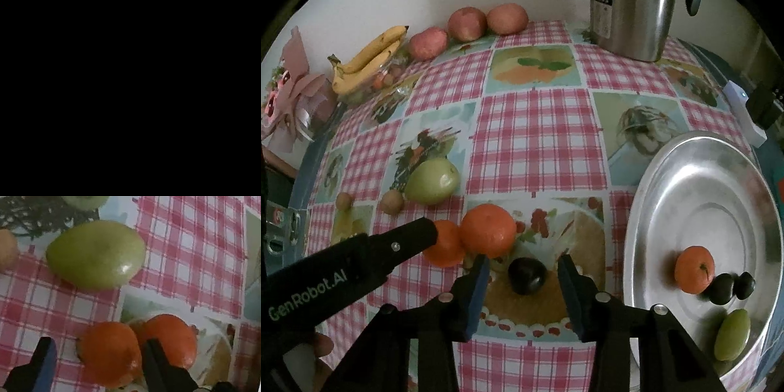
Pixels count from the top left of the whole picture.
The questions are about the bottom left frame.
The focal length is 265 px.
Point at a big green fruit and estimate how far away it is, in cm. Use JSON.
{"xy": [97, 254], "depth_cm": 13.0}
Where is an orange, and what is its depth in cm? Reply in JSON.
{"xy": [112, 354], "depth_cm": 12.6}
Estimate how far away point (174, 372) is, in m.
0.091
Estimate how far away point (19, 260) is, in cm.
14.6
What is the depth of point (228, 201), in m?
0.227
